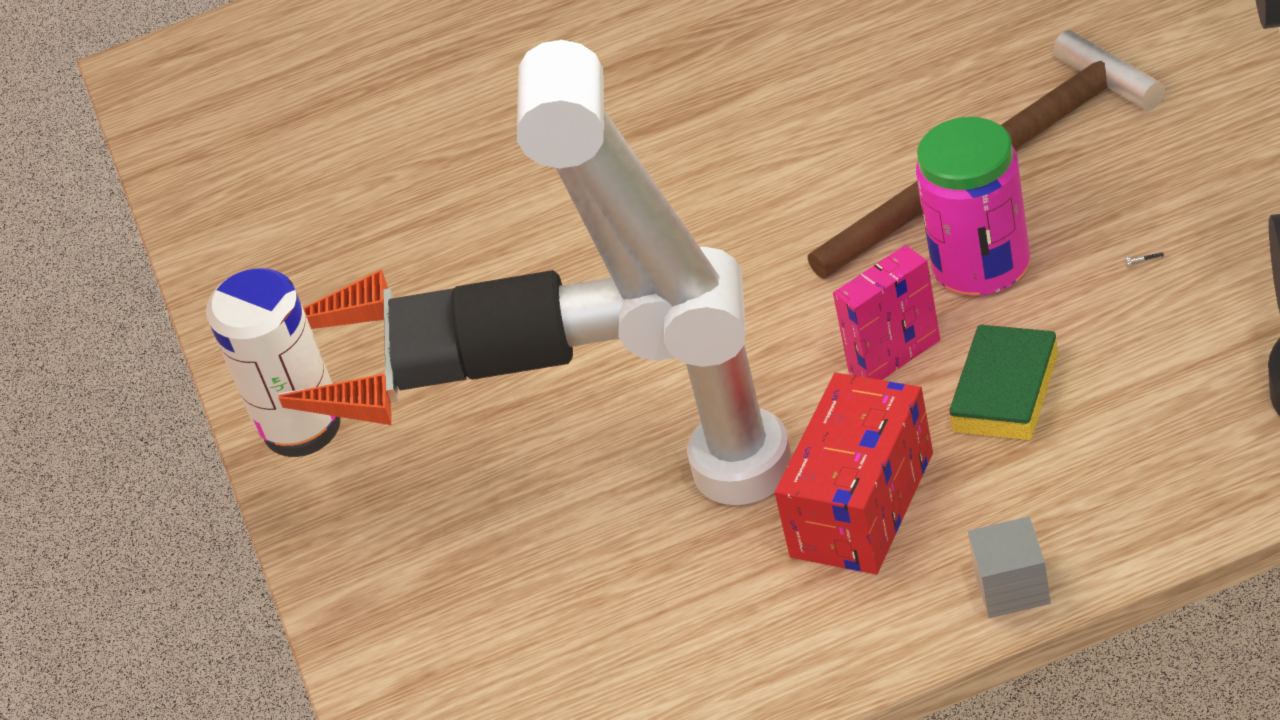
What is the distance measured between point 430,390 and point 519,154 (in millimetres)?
294

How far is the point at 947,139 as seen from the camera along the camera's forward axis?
2.165m

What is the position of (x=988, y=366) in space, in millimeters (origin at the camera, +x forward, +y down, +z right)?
(2128, 5, 270)

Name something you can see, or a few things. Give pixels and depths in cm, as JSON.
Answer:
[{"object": "sponge", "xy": [1004, 382], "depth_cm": 211.3}, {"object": "block", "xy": [1009, 567], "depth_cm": 195.4}]

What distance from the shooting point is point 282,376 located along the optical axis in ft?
6.588

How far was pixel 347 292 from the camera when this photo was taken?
6.805ft

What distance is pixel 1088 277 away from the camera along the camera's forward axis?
2.212 metres

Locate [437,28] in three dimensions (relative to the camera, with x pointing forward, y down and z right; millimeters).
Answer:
(2622, -316, -193)

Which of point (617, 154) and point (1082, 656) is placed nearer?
point (617, 154)

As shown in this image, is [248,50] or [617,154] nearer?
[617,154]

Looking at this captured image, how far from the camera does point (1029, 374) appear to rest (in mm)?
2114

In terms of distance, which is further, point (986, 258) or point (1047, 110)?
point (1047, 110)

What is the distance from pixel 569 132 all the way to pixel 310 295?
588mm

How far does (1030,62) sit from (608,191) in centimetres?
64.6

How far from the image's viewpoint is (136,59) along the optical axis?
2.681 metres

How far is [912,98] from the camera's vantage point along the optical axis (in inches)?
94.98

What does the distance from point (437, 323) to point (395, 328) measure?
0.104 ft

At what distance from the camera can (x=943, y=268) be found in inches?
87.03
